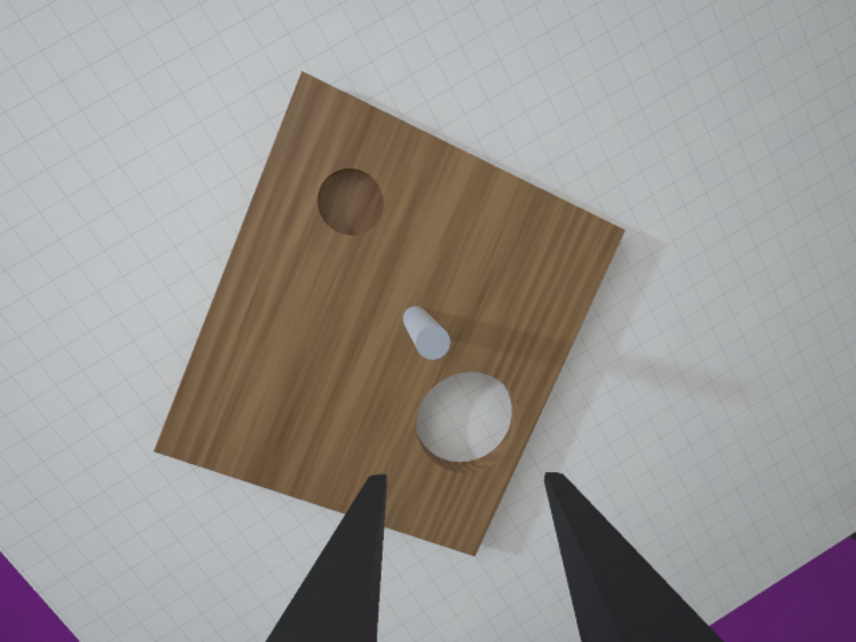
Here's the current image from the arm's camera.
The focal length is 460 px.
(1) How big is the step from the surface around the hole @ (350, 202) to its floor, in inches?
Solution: About 0.2 in
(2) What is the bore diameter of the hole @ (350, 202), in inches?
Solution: About 1.2 in
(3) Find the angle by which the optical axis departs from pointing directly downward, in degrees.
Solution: About 11°
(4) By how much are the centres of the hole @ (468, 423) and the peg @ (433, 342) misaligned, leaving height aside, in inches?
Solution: About 2.4 in
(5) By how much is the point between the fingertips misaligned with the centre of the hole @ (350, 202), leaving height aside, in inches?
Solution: About 3.7 in
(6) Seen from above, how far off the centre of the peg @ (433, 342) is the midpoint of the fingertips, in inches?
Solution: About 1.3 in
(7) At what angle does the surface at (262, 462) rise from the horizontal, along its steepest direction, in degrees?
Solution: About 0°
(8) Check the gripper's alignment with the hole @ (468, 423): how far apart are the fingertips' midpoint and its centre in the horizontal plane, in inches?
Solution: About 1.3 in
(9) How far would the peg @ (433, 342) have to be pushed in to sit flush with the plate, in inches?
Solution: About 2.5 in
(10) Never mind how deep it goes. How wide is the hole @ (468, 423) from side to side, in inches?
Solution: About 2.2 in
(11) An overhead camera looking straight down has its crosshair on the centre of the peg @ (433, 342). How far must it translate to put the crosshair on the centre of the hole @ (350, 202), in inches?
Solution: About 2.5 in
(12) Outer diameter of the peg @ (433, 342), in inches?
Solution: About 0.5 in
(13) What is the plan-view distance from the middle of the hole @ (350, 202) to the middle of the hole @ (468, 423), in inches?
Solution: About 5.0 in
